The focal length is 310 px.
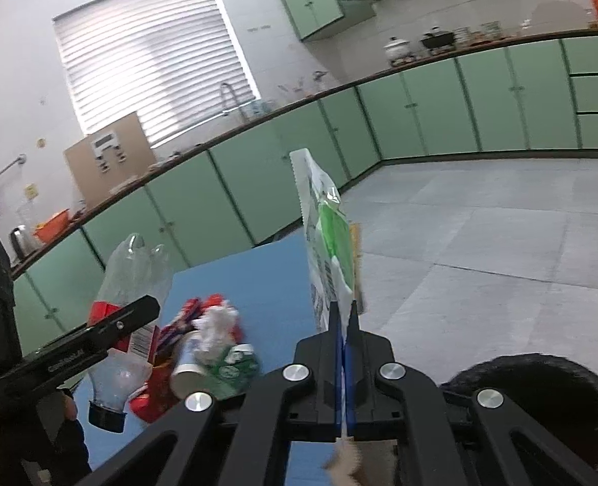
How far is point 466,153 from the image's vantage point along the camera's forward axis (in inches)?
76.35

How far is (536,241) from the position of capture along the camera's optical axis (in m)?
0.973

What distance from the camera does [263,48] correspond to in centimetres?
241.5

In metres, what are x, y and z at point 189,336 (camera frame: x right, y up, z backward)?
(-0.146, -0.122, -0.383)

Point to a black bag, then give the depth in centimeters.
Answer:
(545, 392), 34.7 centimeters

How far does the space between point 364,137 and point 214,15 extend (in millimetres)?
1734

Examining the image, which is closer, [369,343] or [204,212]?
[369,343]

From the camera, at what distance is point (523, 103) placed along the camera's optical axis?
1399mm

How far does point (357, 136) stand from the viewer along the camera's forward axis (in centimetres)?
242.4

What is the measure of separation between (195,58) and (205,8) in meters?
0.516

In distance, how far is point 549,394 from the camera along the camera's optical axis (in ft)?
1.115

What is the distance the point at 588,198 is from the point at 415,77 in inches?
56.98

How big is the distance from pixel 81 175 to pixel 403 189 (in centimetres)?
207.6

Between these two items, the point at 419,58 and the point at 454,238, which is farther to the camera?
the point at 419,58

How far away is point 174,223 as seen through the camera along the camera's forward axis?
5.629 feet

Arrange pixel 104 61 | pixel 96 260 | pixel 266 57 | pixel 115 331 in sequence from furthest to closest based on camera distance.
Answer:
pixel 266 57
pixel 104 61
pixel 96 260
pixel 115 331

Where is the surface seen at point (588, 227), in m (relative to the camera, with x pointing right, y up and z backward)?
(1.146, 0.047, -0.854)

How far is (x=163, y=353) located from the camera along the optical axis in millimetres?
367
